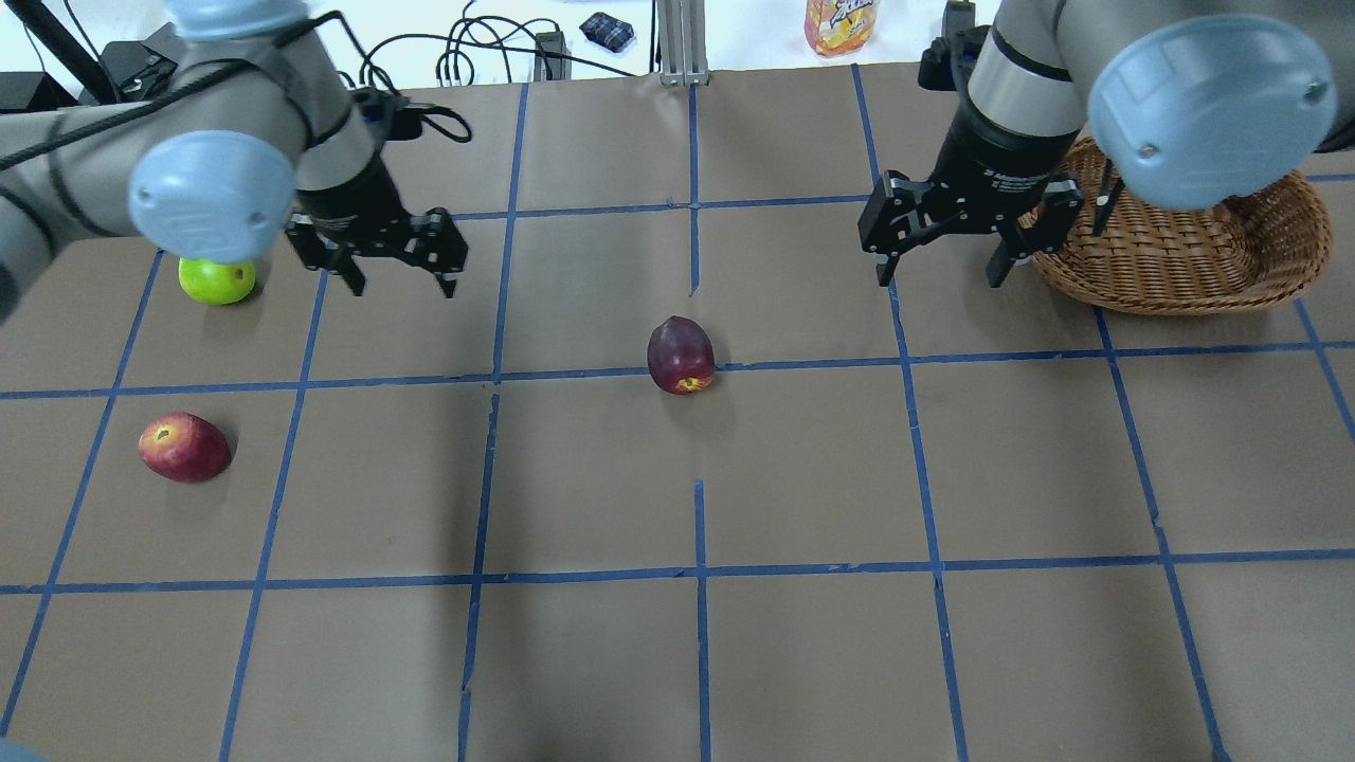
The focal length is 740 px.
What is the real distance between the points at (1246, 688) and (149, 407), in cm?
123.9
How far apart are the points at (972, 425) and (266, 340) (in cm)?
86.7
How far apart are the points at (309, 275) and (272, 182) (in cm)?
60.4
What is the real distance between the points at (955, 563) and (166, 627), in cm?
84.3
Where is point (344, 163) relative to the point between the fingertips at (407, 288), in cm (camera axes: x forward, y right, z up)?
-17.4, 1.8, 7.1
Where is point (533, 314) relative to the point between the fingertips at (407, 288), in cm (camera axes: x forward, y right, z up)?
20.7, 8.2, -0.8
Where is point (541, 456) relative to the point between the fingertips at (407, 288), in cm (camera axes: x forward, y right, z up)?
12.4, 10.8, -17.8
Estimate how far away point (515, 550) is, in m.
0.805
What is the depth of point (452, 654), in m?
0.764
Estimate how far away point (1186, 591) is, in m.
0.752
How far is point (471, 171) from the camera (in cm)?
103.3
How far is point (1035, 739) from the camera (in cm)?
70.4
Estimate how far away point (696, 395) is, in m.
0.868
